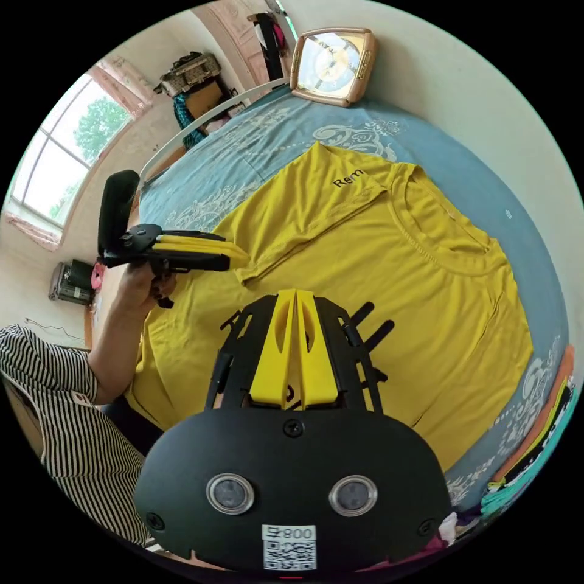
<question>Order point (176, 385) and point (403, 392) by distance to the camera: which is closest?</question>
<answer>point (403, 392)</answer>
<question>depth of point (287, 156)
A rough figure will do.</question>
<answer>0.34 metres</answer>
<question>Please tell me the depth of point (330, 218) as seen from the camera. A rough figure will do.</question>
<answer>0.27 metres</answer>
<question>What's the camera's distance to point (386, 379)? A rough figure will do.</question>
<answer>0.20 metres</answer>
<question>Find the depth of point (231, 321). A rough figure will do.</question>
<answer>0.28 metres</answer>
